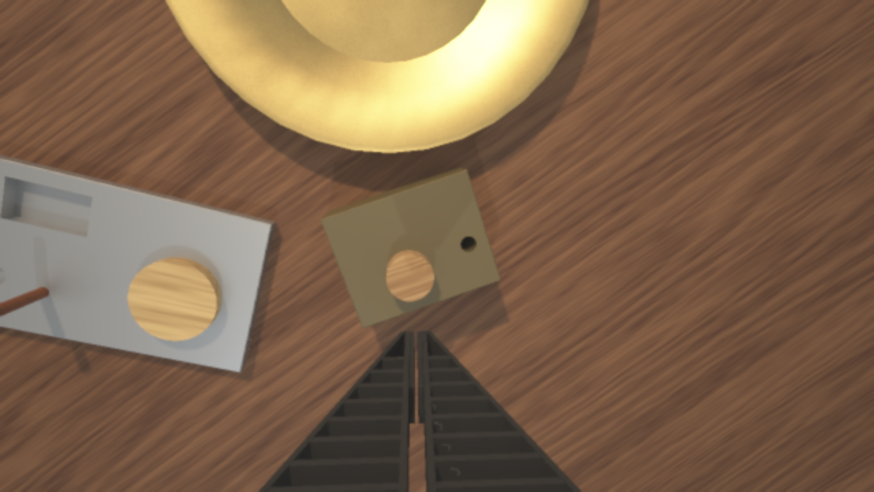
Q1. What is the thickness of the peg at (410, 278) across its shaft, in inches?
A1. 0.8

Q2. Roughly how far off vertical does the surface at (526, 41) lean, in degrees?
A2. 69

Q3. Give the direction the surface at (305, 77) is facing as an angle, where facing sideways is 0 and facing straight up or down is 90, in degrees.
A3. 69

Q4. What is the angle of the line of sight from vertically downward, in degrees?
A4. 13

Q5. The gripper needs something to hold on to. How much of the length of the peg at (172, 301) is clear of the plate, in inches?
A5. 0.3

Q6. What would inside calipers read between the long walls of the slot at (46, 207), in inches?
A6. 0.7

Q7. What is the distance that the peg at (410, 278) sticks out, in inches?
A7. 0.4

